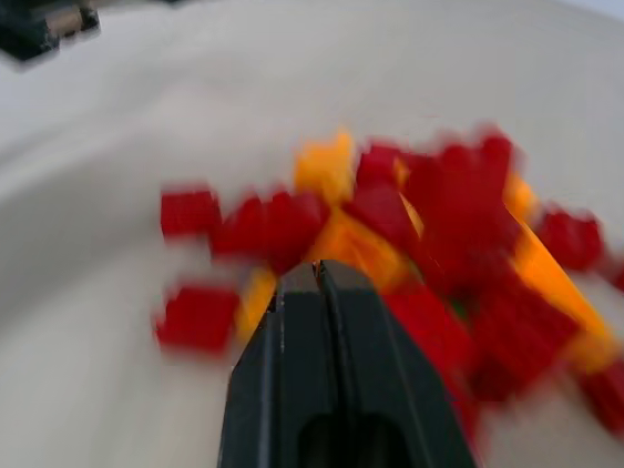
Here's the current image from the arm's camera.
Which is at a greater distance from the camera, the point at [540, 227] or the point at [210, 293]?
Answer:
The point at [540, 227]
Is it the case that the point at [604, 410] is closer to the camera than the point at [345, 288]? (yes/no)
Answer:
No
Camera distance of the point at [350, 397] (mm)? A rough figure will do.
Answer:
59 millimetres
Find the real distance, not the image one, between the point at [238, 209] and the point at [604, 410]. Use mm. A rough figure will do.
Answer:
163 millimetres
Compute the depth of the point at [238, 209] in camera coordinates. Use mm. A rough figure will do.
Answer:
190 millimetres
